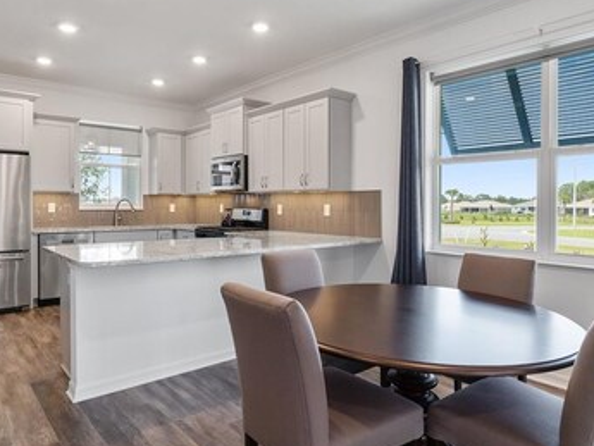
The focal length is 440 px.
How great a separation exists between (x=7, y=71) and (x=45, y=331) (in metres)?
2.98

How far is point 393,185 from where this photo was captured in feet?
13.1

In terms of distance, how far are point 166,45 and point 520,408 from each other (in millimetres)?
3986

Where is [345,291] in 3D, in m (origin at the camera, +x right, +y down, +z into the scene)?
(0.27, 0.38, 2.55)

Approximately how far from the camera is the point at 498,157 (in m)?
3.40

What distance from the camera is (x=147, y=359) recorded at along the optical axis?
10.3 ft

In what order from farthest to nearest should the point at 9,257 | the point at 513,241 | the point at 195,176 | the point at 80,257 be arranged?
the point at 195,176, the point at 9,257, the point at 513,241, the point at 80,257

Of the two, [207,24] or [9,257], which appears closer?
[207,24]

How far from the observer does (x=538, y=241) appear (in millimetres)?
3176

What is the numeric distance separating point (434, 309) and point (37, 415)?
232 centimetres

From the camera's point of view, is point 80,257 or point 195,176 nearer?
point 80,257

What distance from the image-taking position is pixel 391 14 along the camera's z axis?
3.49 metres

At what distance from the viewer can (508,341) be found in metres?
1.68

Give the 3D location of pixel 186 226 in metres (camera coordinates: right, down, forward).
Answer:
(-1.50, 0.03, 6.03)

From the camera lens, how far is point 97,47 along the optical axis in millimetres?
4167

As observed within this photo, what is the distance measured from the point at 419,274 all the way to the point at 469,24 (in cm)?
199

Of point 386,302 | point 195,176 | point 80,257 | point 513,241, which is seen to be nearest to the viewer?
point 386,302

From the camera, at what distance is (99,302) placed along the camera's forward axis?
2.92 m

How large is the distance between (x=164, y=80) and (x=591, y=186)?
14.9 ft

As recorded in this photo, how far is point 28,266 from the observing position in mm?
4887

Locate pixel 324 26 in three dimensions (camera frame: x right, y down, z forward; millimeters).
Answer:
(232, -1681, 3723)

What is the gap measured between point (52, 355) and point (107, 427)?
137cm

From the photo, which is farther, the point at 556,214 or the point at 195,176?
the point at 195,176
